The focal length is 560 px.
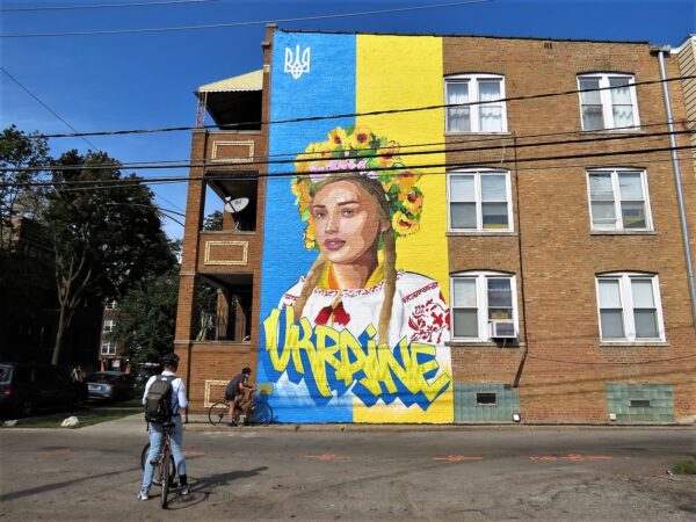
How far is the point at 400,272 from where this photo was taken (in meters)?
15.6

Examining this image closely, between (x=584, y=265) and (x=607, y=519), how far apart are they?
10.5 metres

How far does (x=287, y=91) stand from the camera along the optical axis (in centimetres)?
1683

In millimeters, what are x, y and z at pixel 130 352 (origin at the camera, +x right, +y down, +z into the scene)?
(-14239, 5961, 36375)

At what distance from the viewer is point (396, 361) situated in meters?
15.0

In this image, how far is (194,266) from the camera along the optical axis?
16.0 metres

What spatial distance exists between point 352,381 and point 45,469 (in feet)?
25.9

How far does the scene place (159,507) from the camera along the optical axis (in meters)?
6.46

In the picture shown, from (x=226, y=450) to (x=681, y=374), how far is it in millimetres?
12069

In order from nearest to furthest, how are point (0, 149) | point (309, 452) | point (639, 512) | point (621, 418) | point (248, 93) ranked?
point (639, 512) → point (309, 452) → point (621, 418) → point (248, 93) → point (0, 149)

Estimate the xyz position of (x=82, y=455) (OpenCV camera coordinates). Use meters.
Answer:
(-4.79, 3.51, 10.05)

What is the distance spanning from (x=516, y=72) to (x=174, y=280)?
27515mm

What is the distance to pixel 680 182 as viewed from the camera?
52.2 feet

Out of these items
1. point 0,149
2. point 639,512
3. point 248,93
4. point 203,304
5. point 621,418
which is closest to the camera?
point 639,512

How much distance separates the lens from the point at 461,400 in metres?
14.9

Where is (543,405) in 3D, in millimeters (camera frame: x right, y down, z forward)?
(5211, 3850, 14812)

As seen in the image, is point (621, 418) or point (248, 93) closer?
point (621, 418)

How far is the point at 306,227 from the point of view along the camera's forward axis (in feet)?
52.2

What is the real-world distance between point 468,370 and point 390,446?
14.6 ft

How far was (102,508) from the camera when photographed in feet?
21.2

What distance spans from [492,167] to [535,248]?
2.66 meters

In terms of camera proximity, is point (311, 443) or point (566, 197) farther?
point (566, 197)

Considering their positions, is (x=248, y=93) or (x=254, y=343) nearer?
(x=254, y=343)
